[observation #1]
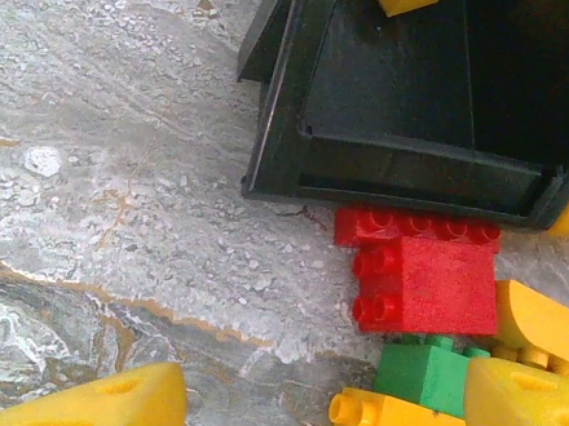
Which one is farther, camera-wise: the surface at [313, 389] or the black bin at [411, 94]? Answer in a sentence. Between the surface at [313, 389] and the black bin at [411, 94], the greater distance from the camera belongs to the black bin at [411, 94].
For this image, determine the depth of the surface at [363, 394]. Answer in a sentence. From where the picture was taken, the surface at [363, 394] is about 6.5 inches away.
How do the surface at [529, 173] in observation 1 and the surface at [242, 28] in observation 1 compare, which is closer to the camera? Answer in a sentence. Out of the surface at [529, 173] in observation 1 and the surface at [242, 28] in observation 1, closest to the camera is the surface at [529, 173] in observation 1.
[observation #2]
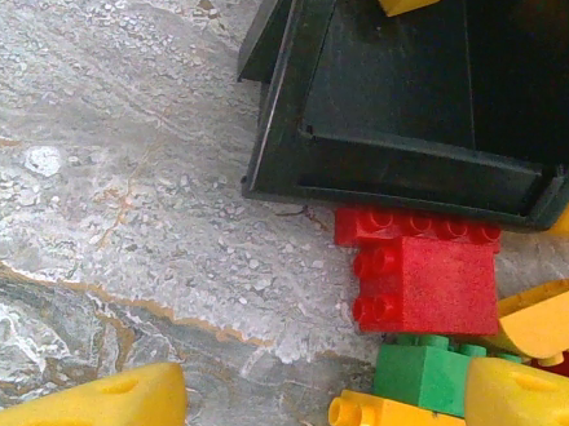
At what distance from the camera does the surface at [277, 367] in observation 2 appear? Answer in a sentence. The z-distance from the camera to the surface at [277, 367] in observation 2 is 7.0 inches.
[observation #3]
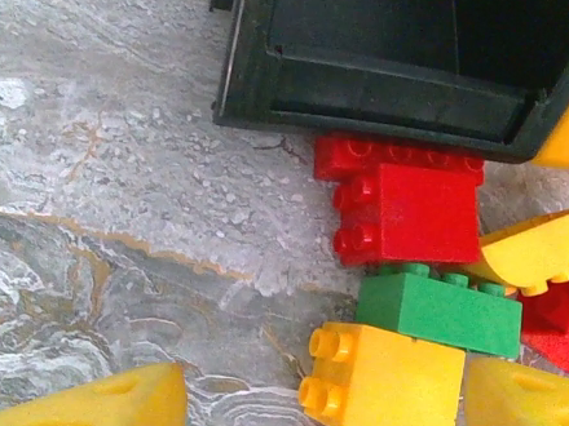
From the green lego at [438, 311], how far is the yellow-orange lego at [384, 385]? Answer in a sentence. As the crow flies, the green lego at [438, 311] to the yellow-orange lego at [384, 385] is 1.2 inches.
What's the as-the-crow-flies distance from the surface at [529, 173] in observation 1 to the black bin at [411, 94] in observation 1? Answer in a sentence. The surface at [529, 173] in observation 1 and the black bin at [411, 94] in observation 1 sit about 2.6 inches from each other.
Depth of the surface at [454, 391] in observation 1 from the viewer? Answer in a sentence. The surface at [454, 391] in observation 1 sits 6.4 inches from the camera.
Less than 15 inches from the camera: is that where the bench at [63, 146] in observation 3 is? Yes.
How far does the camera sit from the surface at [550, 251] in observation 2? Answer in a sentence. The photo places the surface at [550, 251] in observation 2 at a depth of 9.0 inches.
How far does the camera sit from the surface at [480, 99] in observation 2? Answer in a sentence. The camera is separated from the surface at [480, 99] in observation 2 by 8.7 inches.
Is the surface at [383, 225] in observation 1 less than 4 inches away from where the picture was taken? No.
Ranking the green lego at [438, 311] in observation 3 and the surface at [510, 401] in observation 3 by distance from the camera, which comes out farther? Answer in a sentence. Of the green lego at [438, 311] in observation 3 and the surface at [510, 401] in observation 3, the one sitting further away is the green lego at [438, 311] in observation 3.
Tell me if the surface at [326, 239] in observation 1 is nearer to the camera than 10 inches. Yes.
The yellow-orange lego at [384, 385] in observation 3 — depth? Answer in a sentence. From where the picture was taken, the yellow-orange lego at [384, 385] in observation 3 is about 6.0 inches away.
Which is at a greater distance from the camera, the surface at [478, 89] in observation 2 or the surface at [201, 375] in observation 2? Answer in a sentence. Between the surface at [478, 89] in observation 2 and the surface at [201, 375] in observation 2, the more distant from the lens is the surface at [478, 89] in observation 2.
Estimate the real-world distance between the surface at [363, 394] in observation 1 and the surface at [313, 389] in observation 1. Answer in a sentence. The Euclidean distance from the surface at [363, 394] in observation 1 to the surface at [313, 389] in observation 1 measures 0.8 inches.
